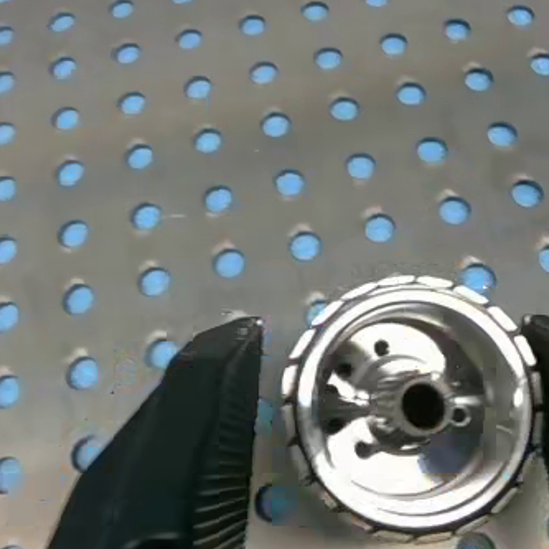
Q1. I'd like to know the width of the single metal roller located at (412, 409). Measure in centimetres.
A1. It measures about 3.6 centimeters.

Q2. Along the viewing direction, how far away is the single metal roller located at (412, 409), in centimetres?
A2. It's about 9.3 centimeters away.

